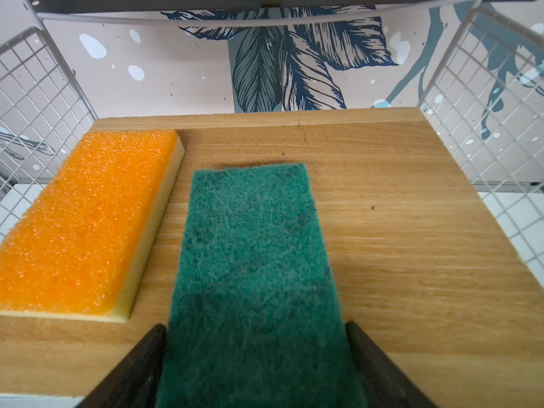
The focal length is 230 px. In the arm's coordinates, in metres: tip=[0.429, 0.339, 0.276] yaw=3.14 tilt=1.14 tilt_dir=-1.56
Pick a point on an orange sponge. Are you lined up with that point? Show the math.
Orange sponge: at (77, 233)
Going straight down, the gripper lands at: (252, 331)
Offset right in the picture ≈ -0.089 m
Offset up in the picture ≈ 0.042 m
Picture right, in the arm's axes = (cos(yaw), sin(yaw)) = (cos(3.14), sin(3.14)) = (-1.000, 0.002)
Picture up, in the arm's axes = (-sin(yaw), cos(yaw)) = (-0.002, -1.000)
Move = offset right · picture right + offset up · picture up = -0.089 · (-1.000, 0.002) + 0.042 · (-0.002, -1.000) = (0.089, -0.042) m
Target = tip + move = (0.429, 0.339) + (0.089, -0.042) = (0.518, 0.297) m
Length of the move = √(0.089² + (-0.042)²) = 0.098 m
Lined up (within 0.02 m)? 0.098 ≥ 0.02, so no
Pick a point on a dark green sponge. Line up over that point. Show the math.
Dark green sponge: at (254, 247)
Going straight down, the gripper lands at: (252, 331)
Offset right in the picture ≈ 0.002 m
Offset up in the picture ≈ 0.031 m
Picture right, in the arm's axes = (cos(yaw), sin(yaw)) = (cos(3.14), sin(3.14)) = (-1.000, 0.002)
Picture up, in the arm's axes = (-sin(yaw), cos(yaw)) = (-0.002, -1.000)
Move = offset right · picture right + offset up · picture up = 0.002 · (-1.000, 0.002) + 0.031 · (-0.002, -1.000) = (-0.002, -0.031) m
Target = tip + move = (0.429, 0.339) + (-0.002, -0.031) = (0.427, 0.308) m
Length of the move = √((-0.002)² + (-0.031)²) = 0.031 m
Lined up before moving (within 0.02 m)? 0.031 ≥ 0.02, so no
